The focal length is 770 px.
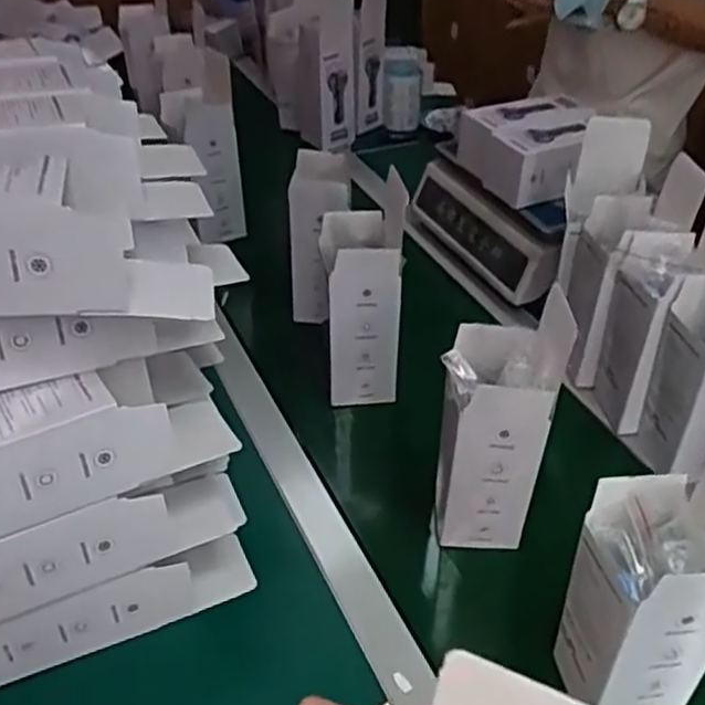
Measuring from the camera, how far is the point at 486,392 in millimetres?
575

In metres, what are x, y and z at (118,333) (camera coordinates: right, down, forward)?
(-0.161, -0.012, 0.538)

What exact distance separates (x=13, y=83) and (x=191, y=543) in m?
0.380

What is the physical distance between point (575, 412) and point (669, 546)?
34.9cm

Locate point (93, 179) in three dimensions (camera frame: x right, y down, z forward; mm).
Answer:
(-183, -121, 558)

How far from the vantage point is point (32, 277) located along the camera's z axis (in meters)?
0.477

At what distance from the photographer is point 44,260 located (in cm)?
47.0

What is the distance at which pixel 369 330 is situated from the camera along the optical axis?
78.3 centimetres

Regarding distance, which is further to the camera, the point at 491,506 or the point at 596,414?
the point at 596,414

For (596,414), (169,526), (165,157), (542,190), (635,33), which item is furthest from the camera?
(635,33)

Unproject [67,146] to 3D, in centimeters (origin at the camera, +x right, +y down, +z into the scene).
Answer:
(-19.3, -13.9, 53.7)

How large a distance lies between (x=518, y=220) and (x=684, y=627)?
0.595 meters

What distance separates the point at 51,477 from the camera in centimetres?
51.9

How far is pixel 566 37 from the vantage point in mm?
1186

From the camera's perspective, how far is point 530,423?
1.917 feet

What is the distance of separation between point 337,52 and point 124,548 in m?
0.929

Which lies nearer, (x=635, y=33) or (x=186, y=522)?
(x=186, y=522)

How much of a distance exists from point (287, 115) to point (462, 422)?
99.7 centimetres

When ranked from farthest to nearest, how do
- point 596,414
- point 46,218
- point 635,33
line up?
point 635,33, point 596,414, point 46,218

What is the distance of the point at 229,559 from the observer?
0.636 m

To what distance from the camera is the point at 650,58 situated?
1071mm

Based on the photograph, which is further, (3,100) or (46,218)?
(3,100)
